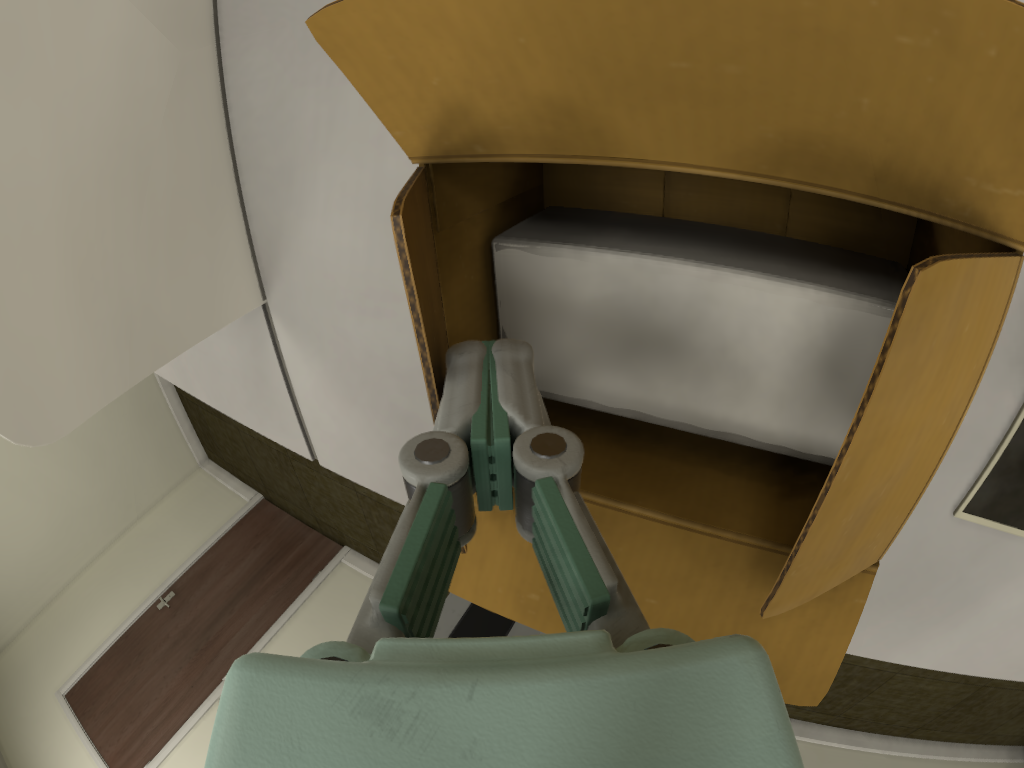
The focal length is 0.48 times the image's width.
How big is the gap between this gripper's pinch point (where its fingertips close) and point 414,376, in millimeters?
237

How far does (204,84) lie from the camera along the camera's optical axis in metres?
0.279

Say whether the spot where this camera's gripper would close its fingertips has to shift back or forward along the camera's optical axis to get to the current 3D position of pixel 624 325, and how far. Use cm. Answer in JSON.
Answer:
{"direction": "forward", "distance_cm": 4.8}

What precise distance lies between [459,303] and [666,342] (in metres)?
0.082

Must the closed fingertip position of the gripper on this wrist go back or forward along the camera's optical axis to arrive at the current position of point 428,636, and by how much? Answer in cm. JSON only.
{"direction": "back", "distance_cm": 5.1}

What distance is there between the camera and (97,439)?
7.754ft

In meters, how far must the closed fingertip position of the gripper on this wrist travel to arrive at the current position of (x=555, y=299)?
0.072

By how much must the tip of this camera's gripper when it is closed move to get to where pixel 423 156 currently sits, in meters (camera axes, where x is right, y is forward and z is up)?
(-0.022, 0.006, 0.077)

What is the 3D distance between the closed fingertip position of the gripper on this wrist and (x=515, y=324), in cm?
7.9

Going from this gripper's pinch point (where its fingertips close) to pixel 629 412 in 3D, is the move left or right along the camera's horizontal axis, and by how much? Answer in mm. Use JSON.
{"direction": "right", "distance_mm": 56}

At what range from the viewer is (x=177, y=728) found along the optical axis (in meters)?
1.611

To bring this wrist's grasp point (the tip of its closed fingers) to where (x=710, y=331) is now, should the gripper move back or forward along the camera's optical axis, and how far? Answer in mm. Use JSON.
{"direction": "forward", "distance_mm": 32}

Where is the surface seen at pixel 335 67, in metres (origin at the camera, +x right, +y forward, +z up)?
(-0.111, 0.248, 0.199)

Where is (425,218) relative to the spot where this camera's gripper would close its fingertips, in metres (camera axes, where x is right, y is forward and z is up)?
(-0.021, 0.006, 0.056)

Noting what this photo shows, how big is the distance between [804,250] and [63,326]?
1.441 feet

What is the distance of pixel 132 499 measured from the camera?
2.669m

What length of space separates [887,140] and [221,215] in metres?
0.427

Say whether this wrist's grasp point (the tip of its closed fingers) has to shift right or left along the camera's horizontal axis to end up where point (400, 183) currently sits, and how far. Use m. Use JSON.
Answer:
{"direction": "left", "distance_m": 0.062}

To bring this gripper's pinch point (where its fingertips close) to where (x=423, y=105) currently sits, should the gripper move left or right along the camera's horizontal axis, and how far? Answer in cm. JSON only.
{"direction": "left", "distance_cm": 1.9}

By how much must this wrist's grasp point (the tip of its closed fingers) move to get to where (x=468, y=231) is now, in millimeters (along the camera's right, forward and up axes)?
(-11, 47, 64)
